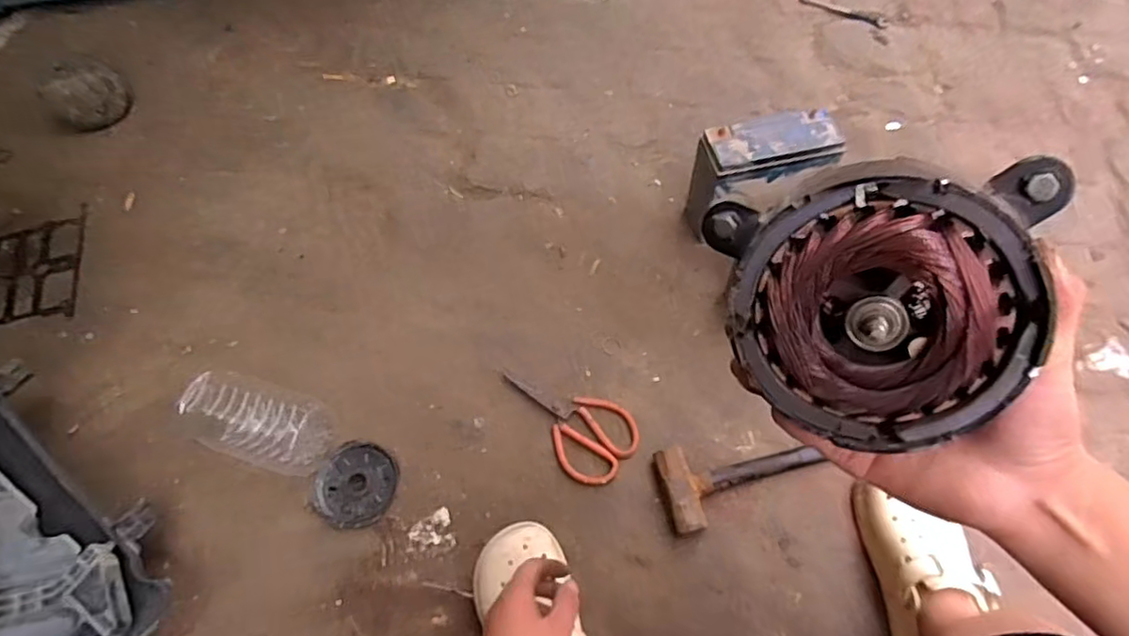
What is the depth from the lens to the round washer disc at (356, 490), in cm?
81.0
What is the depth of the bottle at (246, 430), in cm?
80.7
